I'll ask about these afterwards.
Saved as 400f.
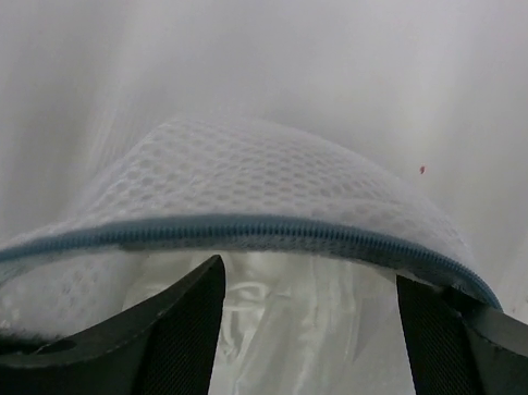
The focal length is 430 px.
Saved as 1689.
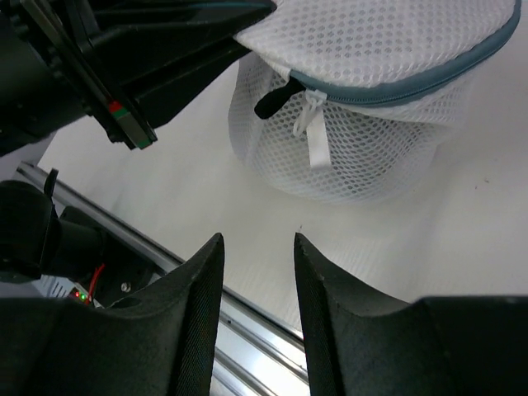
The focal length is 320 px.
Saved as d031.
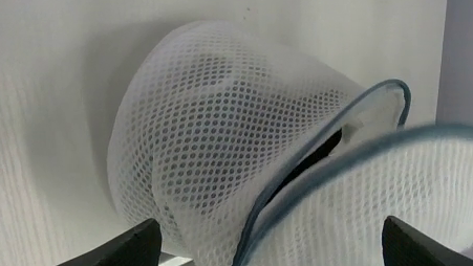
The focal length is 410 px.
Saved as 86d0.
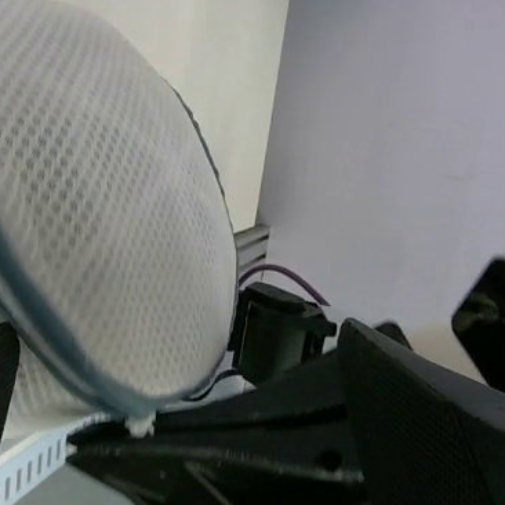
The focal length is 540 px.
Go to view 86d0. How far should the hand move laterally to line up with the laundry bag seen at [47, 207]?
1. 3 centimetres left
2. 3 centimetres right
1.
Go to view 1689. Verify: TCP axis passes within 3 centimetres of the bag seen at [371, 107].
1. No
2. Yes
1.
